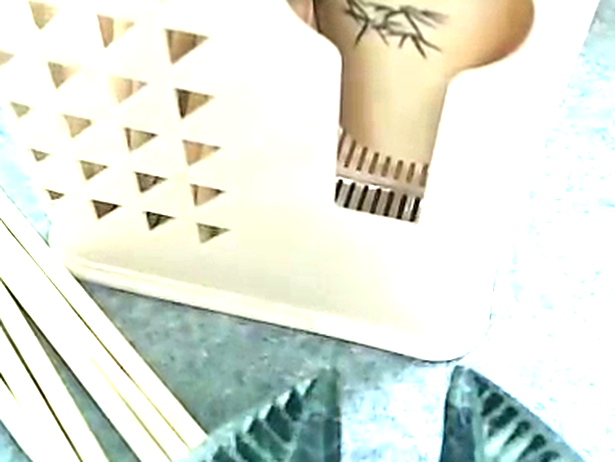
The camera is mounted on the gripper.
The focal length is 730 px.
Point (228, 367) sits 21.9 cm from the camera.
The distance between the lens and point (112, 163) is 20.5 cm.
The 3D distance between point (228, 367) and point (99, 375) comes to 3.6 cm.
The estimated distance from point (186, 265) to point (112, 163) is 4.0 cm.
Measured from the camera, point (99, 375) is 21.3 cm away.
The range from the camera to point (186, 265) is 22.8 cm.
